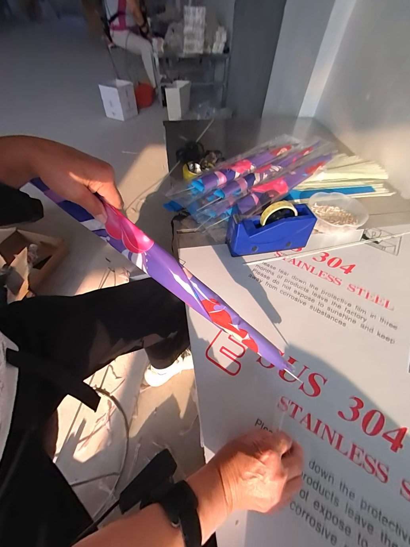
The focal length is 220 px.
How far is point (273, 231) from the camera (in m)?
0.518
